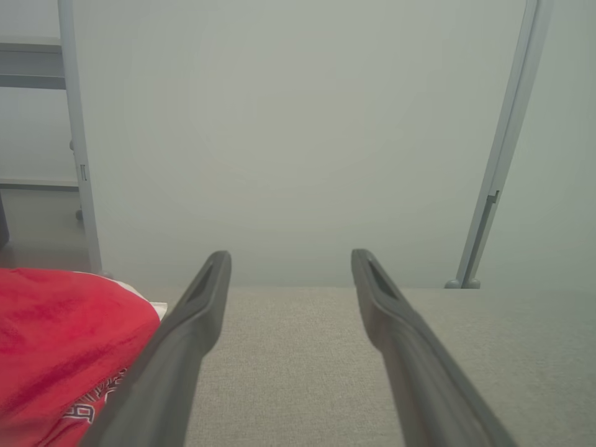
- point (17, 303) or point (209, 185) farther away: point (209, 185)
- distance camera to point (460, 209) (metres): 0.789
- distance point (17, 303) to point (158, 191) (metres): 0.511
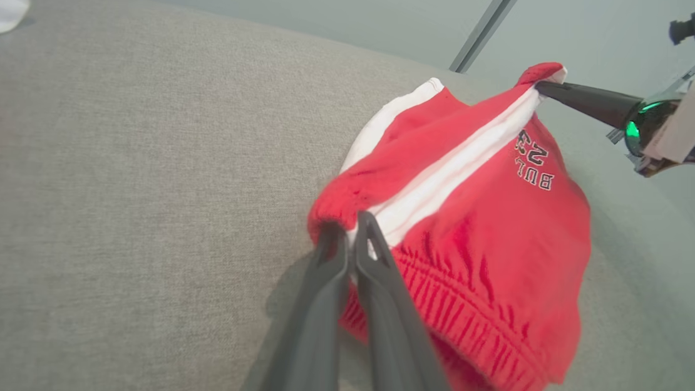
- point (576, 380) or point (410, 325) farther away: point (576, 380)
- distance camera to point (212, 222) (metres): 0.155
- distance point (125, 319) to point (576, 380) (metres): 0.250
